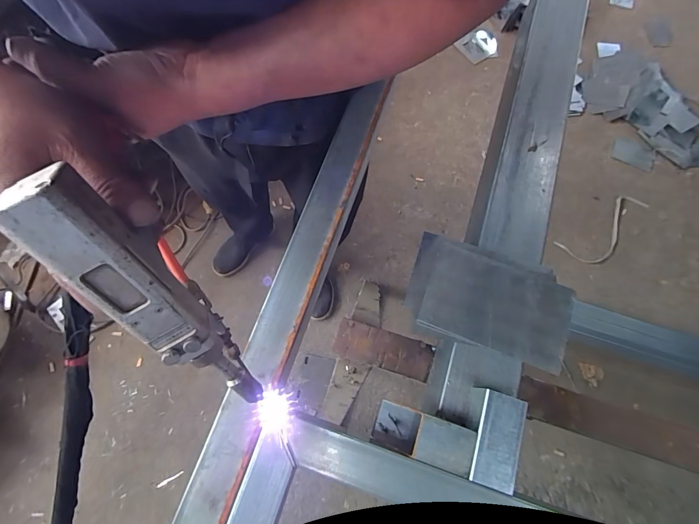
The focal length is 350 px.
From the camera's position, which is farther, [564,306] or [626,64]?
[626,64]

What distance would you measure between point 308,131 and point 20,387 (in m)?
1.322

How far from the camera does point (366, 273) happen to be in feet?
4.024

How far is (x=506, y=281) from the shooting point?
40.1 centimetres

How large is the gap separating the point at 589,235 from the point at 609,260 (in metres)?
0.117

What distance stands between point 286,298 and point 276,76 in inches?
8.05

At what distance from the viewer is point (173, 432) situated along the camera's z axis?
1071 millimetres

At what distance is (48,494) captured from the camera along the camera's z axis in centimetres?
101.4

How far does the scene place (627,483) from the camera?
3.327 ft

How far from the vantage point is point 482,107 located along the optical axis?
146.1 cm

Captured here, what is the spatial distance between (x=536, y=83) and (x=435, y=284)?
0.341 meters

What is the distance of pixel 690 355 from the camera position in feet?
3.828

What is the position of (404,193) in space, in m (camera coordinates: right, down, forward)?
(0.211, -0.264, 1.332)

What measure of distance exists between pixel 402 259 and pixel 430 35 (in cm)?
100.8

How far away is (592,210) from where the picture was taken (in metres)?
1.327

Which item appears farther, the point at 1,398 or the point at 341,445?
the point at 1,398

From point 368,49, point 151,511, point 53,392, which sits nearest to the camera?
point 368,49

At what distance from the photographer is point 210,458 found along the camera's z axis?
317 millimetres

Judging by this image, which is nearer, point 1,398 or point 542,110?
point 542,110

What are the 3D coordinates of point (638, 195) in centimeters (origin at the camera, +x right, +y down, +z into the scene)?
(112.4, -25.8, 135.1)

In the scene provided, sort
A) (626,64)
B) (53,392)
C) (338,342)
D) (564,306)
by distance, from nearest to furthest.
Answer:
(564,306) < (338,342) < (53,392) < (626,64)

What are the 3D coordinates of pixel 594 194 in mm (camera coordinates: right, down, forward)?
(941, -261, 1333)

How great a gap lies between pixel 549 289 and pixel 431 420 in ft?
0.665
